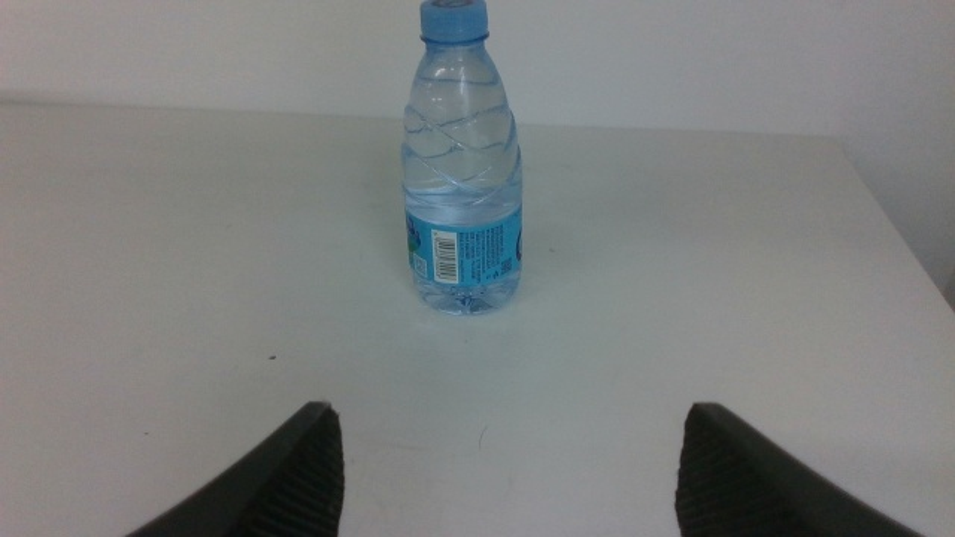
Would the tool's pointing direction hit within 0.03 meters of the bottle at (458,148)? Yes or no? yes
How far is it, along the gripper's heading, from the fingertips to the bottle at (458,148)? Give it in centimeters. Roughly 23.2 centimeters ahead of the tips.
